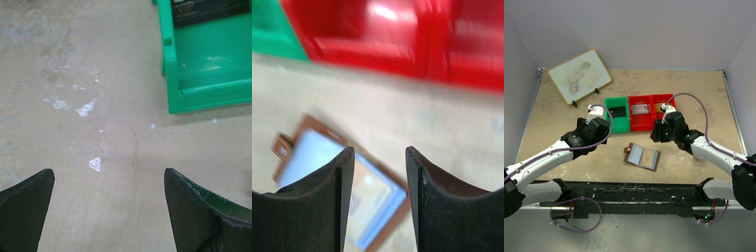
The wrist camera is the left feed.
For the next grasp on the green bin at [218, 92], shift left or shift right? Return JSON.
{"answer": "right"}

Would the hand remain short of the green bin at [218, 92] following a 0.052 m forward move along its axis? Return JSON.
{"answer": true}

